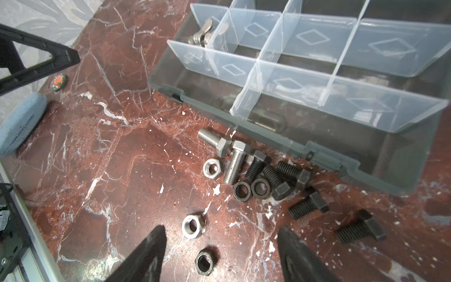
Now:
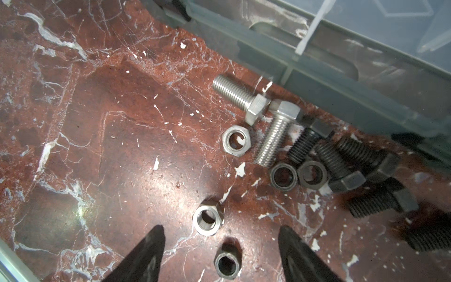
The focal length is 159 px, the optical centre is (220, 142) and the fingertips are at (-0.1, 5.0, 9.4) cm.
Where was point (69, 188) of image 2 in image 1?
[103, 210]
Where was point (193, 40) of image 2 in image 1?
[189, 109]
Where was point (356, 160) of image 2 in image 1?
[287, 176]
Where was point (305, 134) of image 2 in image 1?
[254, 161]
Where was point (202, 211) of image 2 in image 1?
[189, 220]
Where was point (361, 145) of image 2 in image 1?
[289, 165]
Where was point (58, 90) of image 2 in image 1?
[108, 144]
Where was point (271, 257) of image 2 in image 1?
[239, 259]
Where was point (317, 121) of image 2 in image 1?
[257, 152]
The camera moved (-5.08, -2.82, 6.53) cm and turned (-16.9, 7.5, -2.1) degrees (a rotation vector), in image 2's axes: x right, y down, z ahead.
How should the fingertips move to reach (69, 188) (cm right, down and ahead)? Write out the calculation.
Same point in image 1: (103, 210)
Lens distortion: small, but non-square pixels can throw off triangulation
Depth ≈ 17.6 cm
Right of the camera ≈ -16.7 cm
Down from the camera ≈ 4.8 cm
From the fingertips = (right, down, depth) − fingertips = (-16.7, 4.8, 17.6) − (-0.1, 5.0, 9.4) = (-16.6, -0.2, 8.2) cm
Between the fingers? no
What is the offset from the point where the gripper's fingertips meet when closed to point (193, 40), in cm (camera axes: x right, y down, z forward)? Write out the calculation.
Same point in image 1: (189, 109)
Lens distortion: small
With the camera's turn undone = (189, 109) rotated by (16.9, -7.5, 2.1) degrees = (164, 51)
Parallax in x = 164 − 193 = -29 px
Pixels from centre = 164 − 220 = -56 px
Depth = (focal length × move right − pixels from centre × move ahead) ÷ parallax = (159 × (-5.08) − (-56) × 6.53) ÷ (-29) = (-807.72 − (-365.68)) ÷ (-29) = -442.04 ÷ (-29) = 15.2 cm
Right of the camera ≈ -2.6 cm
Down from the camera ≈ -9.1 cm
From the fingertips = (right, down, depth) − fingertips = (-2.6, -9.1, 15.2) − (-0.1, 5.0, 9.4) = (-2.5, -14.1, 5.8) cm
Between the fingers? no
